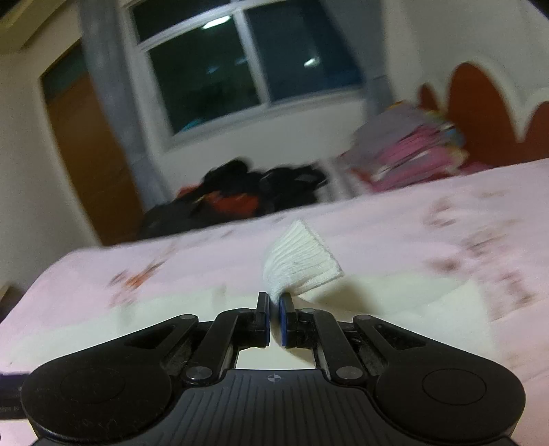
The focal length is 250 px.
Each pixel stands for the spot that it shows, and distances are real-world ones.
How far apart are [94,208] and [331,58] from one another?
2.520m

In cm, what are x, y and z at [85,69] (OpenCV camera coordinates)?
(-167.3, -150.3, 145.2)

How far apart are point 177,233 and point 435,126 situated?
138.5 cm

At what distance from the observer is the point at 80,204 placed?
2118 mm

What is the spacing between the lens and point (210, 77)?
1634 mm

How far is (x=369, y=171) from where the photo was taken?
1.274 meters

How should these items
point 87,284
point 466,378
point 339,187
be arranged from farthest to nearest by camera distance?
point 339,187 → point 87,284 → point 466,378

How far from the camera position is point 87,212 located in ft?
7.053

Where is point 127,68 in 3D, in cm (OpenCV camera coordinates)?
(-114.8, -134.3, 146.3)

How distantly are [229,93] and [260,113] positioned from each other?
0.965ft

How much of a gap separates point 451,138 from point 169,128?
1975 millimetres

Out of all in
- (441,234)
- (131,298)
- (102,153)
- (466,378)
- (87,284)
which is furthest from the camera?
(102,153)

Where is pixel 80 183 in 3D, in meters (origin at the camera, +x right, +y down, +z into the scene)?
(-1.930, -0.540, 2.002)

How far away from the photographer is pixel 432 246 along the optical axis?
0.321m

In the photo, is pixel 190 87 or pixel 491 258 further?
pixel 190 87

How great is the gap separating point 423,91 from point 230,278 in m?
1.832

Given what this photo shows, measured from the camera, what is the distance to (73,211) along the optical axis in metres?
2.130

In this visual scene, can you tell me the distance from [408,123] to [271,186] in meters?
0.834

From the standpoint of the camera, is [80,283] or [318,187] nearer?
[80,283]

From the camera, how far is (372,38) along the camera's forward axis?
1282mm

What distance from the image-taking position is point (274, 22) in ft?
4.554

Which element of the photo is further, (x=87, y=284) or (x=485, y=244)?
(x=87, y=284)

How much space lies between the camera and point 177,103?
5.685 ft
